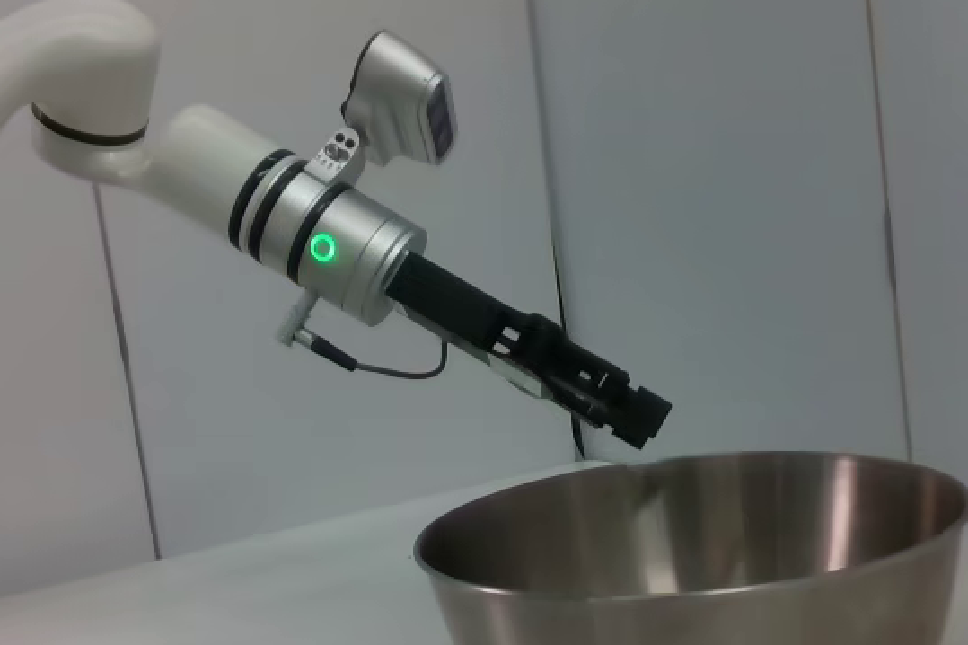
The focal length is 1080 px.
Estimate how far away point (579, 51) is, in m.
0.888
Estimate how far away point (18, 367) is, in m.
0.775
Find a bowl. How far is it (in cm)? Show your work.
Location: (712, 622)
Endpoints: (455, 644), (949, 601)
Apparent span = sqrt((949 - 455)**2 + (644 - 601)**2) = 496 px
True span ~ 17.5 cm
Distance from the camera = focal length * true span / apparent span = 1080 * 17.5 / 496 = 38.1 cm
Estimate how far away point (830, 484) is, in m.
0.479
